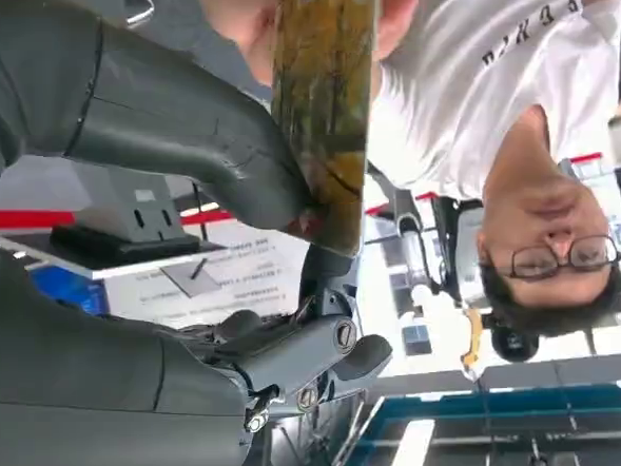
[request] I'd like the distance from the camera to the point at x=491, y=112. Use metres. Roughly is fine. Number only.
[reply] 0.7
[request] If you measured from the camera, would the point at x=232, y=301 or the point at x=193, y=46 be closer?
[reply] point at x=193, y=46
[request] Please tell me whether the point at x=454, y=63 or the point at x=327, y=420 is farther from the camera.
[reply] point at x=327, y=420
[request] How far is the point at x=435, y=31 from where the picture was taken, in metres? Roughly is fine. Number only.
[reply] 0.7
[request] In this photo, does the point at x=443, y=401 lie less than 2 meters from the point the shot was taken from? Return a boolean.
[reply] false
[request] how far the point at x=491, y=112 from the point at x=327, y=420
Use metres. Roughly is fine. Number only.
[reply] 2.9
